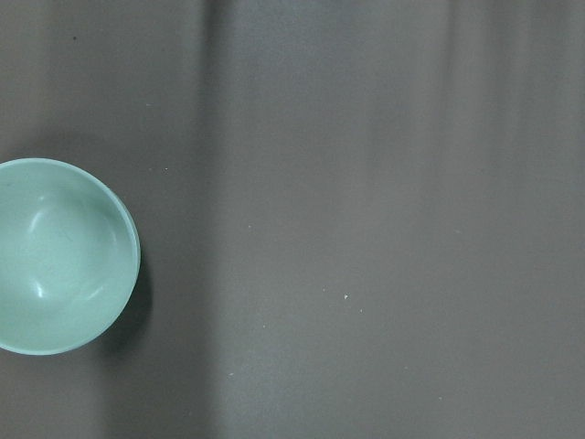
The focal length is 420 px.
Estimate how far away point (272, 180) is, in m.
0.348
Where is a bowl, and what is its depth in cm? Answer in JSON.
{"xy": [69, 244], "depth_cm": 33.4}
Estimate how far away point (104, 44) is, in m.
0.334
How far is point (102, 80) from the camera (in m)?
0.336
